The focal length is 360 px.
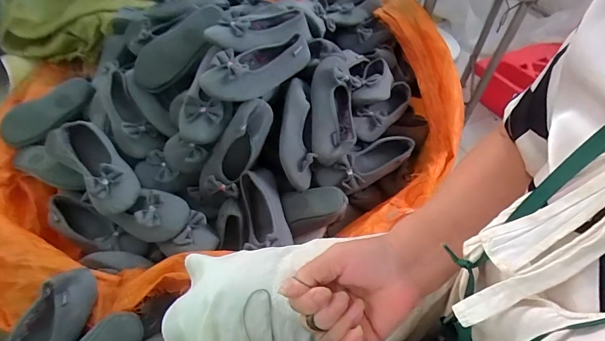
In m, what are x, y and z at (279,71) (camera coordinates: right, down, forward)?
(-0.048, -0.202, 0.729)

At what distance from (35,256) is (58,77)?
80.1 centimetres

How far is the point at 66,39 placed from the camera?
123.1 cm

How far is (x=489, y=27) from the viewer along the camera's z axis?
3.956 ft

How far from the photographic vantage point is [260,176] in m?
0.734

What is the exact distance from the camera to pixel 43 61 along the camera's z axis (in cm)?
126.0

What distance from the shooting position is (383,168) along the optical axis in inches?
30.55

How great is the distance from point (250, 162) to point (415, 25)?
0.582 metres

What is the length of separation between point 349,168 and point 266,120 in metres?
0.197

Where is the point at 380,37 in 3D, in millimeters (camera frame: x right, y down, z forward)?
(216, -366, 983)

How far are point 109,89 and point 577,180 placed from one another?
893 mm

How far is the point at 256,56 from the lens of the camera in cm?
76.3

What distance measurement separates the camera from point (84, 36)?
3.925ft

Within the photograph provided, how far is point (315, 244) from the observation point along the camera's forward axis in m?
0.424

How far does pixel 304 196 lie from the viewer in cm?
71.5

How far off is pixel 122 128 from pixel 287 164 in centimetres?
37.6

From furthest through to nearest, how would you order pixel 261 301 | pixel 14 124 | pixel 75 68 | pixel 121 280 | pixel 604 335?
pixel 75 68, pixel 14 124, pixel 121 280, pixel 261 301, pixel 604 335

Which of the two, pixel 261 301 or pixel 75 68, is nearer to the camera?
pixel 261 301

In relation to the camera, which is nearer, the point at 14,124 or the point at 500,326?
the point at 500,326

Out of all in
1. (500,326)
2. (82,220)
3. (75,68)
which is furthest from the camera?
(75,68)

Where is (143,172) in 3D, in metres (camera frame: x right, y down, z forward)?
(-0.340, 0.004, 0.764)

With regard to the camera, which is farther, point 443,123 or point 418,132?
point 418,132

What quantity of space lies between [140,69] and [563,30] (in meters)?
1.623
